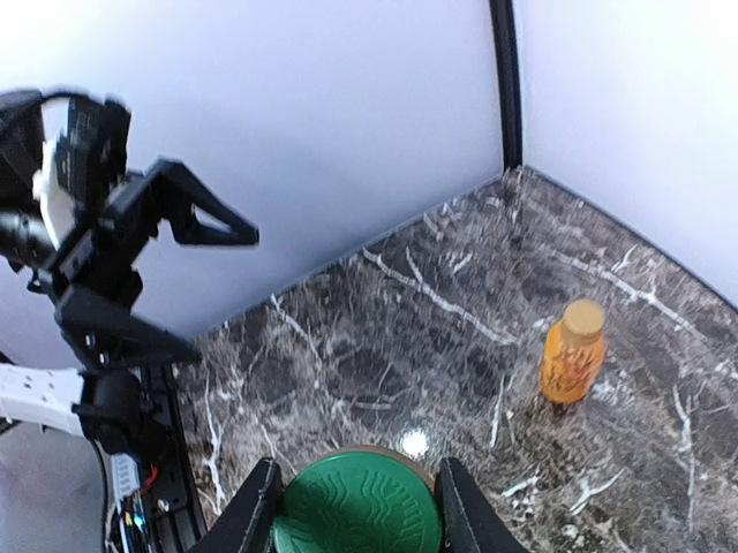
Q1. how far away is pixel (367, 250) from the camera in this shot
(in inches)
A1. Depth: 24.5 inches.

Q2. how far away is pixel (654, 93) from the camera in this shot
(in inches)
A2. Depth: 15.0 inches.

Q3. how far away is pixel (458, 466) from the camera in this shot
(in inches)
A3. Depth: 3.4 inches.

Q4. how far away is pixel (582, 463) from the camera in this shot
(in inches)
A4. Depth: 12.7 inches.

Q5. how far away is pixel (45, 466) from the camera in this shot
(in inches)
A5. Depth: 17.7 inches.

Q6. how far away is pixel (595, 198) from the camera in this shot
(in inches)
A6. Depth: 22.9 inches.

